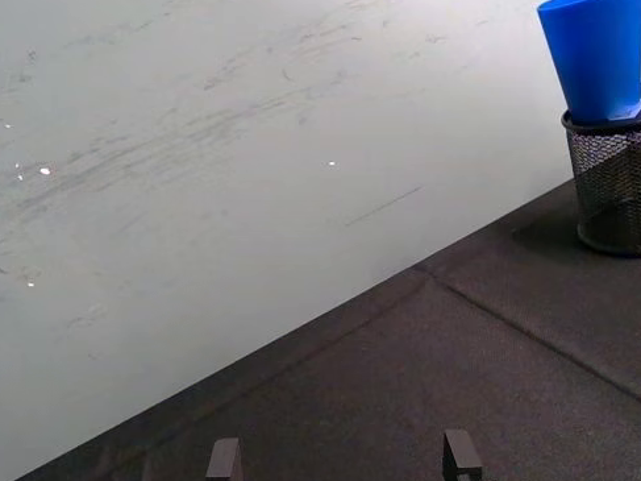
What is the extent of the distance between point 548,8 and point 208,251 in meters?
0.48

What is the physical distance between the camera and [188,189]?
2.134 ft

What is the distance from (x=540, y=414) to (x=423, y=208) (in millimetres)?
506

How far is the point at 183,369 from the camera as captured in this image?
0.72 m

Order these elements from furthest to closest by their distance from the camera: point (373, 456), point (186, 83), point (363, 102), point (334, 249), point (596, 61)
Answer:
1. point (334, 249)
2. point (363, 102)
3. point (186, 83)
4. point (596, 61)
5. point (373, 456)

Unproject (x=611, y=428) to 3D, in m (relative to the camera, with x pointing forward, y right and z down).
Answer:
(0.254, 0.144, 0.093)

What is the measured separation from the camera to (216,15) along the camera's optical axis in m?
0.60

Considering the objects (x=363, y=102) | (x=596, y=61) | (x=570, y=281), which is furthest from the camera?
(x=363, y=102)

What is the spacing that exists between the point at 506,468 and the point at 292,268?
19.46 inches

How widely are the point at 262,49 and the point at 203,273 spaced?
0.964 feet

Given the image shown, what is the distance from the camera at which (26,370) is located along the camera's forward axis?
65.8 centimetres

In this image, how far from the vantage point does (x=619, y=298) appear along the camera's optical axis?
0.33 m

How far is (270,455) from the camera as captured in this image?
326 mm

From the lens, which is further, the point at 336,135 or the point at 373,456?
the point at 336,135

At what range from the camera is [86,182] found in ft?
2.01

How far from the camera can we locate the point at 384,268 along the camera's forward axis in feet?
2.54

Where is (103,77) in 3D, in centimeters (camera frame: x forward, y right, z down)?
(58.5, -24.5, -18.4)

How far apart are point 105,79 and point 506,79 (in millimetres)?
531

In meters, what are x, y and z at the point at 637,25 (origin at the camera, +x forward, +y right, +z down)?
(0.329, 0.202, -0.137)

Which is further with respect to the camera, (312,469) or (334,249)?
(334,249)

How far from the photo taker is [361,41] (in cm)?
66.0

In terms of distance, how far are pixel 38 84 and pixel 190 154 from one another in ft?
0.58

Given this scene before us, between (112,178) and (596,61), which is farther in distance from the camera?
(112,178)
